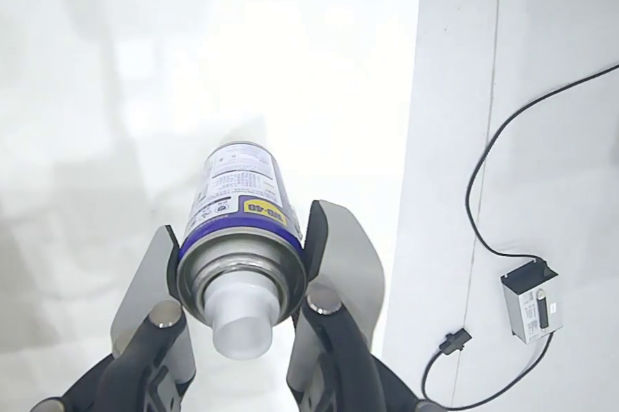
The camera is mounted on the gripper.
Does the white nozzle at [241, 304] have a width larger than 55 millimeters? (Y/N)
N
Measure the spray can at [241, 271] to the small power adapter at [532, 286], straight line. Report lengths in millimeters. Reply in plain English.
Straight-line distance, the spray can at [241, 271] to the small power adapter at [532, 286]: 1130 millimeters.
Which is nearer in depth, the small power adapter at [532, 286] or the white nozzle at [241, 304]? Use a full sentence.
Between the small power adapter at [532, 286] and the white nozzle at [241, 304], the one closer to the camera is the white nozzle.
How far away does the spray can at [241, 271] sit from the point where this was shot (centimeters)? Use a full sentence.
The estimated depth of the spray can at [241, 271] from the camera is 10.3 centimeters.
